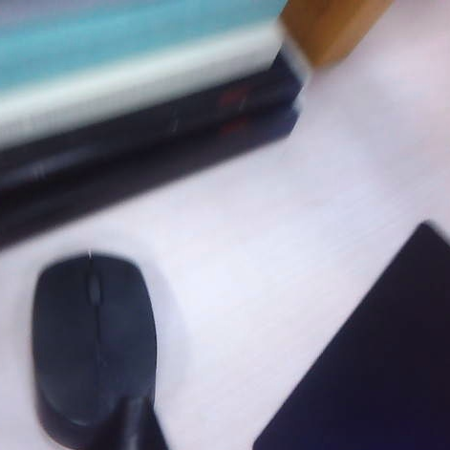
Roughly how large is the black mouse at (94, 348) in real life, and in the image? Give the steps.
Physical size: about 8.1 cm
Opposite edges: (88, 254), (99, 426)
Size in the image = sqrt((99 - 88)^2 + (426 - 254)^2) = 172 px
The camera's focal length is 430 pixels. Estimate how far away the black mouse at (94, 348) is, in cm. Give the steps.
Distance = focal length * physical size / size in the image = 430 * 8.1 / 172 = 20.2 cm
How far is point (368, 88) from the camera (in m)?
0.360
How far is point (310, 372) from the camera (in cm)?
25.9
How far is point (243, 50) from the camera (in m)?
0.252
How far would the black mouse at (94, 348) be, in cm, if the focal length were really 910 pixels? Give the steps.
Distance = focal length * physical size / size in the image = 910 * 8.1 / 172 = 42.9 cm
